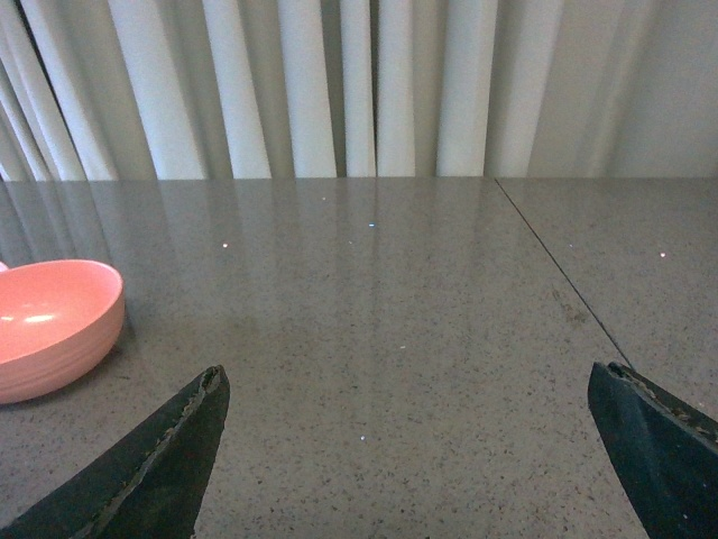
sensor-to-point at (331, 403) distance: 30 cm
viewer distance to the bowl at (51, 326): 36 cm
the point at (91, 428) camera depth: 28 cm
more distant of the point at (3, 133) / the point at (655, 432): the point at (3, 133)
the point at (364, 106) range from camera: 65 cm
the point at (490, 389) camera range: 31 cm
